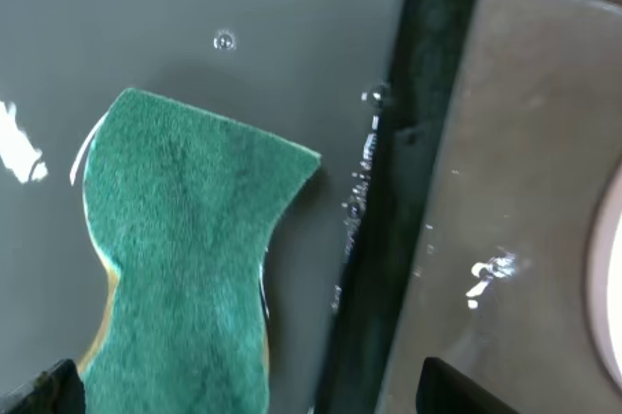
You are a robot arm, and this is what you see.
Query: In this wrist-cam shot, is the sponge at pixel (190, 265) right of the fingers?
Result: no
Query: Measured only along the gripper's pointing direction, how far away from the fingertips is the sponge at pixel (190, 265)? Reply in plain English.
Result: The approach depth from the fingertips to the sponge at pixel (190, 265) is about 1.9in.
